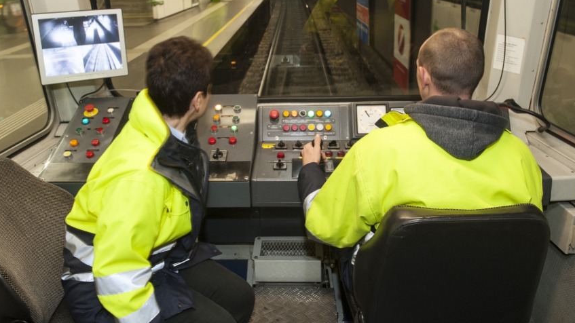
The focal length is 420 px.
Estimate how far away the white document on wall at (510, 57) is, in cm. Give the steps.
Edges: (511, 36), (505, 71)
Actual span ≈ 17.1 cm
Apparent span = √((511 − 505)² + (71 − 36)²) = 36 px
Distance from the camera = focal length × actual span ÷ apparent span = 420 × 17.1 ÷ 36 = 199.5 cm
